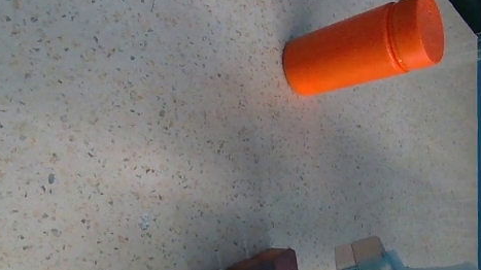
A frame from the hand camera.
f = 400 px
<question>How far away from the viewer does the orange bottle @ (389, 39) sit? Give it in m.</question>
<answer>Depth: 0.28 m.</answer>
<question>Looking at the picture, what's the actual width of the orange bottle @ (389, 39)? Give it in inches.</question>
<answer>I'd say 2 in.</answer>
